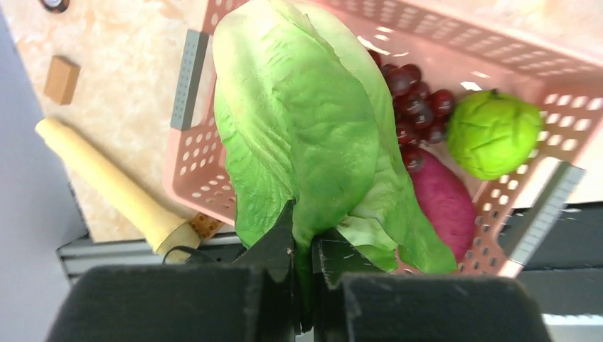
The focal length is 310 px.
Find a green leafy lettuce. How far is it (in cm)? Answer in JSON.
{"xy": [306, 121], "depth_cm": 11.0}
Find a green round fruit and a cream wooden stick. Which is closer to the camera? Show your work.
Green round fruit: pixel (493, 131), depth ≈ 22.4 cm
Cream wooden stick: pixel (107, 182), depth ≈ 35.6 cm
Comparison: 22.4 < 35.6
Answer: green round fruit
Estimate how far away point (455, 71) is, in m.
0.271
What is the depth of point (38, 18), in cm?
34.4
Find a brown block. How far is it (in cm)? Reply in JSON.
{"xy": [61, 80], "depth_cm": 34.9}
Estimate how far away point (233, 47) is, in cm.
14.3
